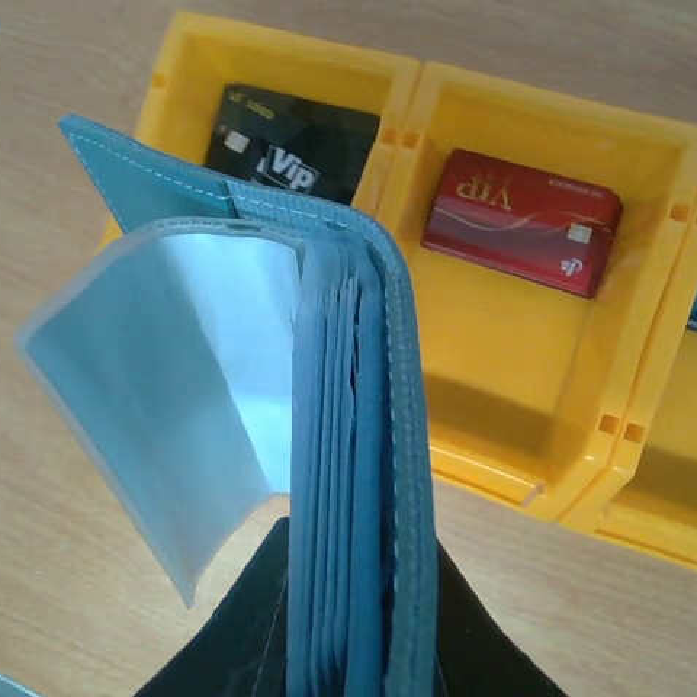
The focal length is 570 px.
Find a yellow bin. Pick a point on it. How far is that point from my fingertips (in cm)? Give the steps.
Where the fingertips would meet: pixel (349, 546), depth ≈ 9.5 cm
Yellow bin: pixel (532, 363), depth ≈ 30.2 cm
Forward = object depth − fingertip depth = 30.2 − 9.5 = 20.7 cm
Right of the fingertips ≈ 9.8 cm
Down from the fingertips ≈ -2.4 cm
Distance = √(forward² + right² + down²) = √(20.7² + 9.8² + (-2.4)²) = 23.0 cm
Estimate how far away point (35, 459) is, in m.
0.359
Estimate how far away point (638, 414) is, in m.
0.223
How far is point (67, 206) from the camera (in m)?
0.356
